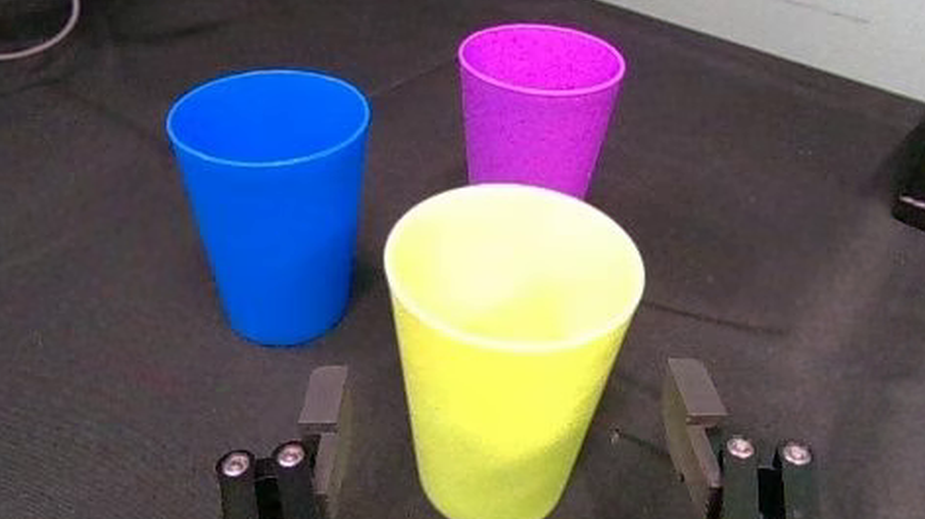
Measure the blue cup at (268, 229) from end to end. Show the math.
True span ≈ 9.5 cm
Opposite edges: (268, 71), (268, 343)
Apparent span = 343 − 71 = 272 px
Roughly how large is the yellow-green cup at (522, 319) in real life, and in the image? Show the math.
True span ≈ 9.2 cm
Opposite edges: (500, 185), (553, 508)
Apparent span = √((553 − 500)² + (508 − 185)²) = 327 px
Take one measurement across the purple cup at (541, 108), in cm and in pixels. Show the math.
True span ≈ 5.6 cm
Opposite edges: (462, 98), (610, 117)
Apparent span = √((610 − 462)² + (117 − 98)²) = 149 px
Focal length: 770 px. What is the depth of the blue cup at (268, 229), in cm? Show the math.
Depth = focal length × true span ÷ apparent span = 770 × 9.5 ÷ 272 = 26.9 cm
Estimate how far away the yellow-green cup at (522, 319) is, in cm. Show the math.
Depth = focal length × true span ÷ apparent span = 770 × 9.2 ÷ 327 = 21.7 cm
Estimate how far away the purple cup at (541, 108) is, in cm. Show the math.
Depth = focal length × true span ÷ apparent span = 770 × 5.6 ÷ 149 = 28.9 cm
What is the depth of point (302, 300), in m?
0.259
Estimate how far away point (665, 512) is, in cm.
22.4
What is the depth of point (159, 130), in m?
0.397
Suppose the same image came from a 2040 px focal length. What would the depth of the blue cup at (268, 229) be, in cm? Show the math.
Depth = focal length × true span ÷ apparent span = 2040 × 9.5 ÷ 272 = 71.2 cm
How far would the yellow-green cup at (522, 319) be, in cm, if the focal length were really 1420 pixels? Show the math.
Depth = focal length × true span ÷ apparent span = 1420 × 9.2 ÷ 327 = 40.0 cm
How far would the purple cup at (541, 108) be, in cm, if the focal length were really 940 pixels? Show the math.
Depth = focal length × true span ÷ apparent span = 940 × 5.6 ÷ 149 = 35.3 cm
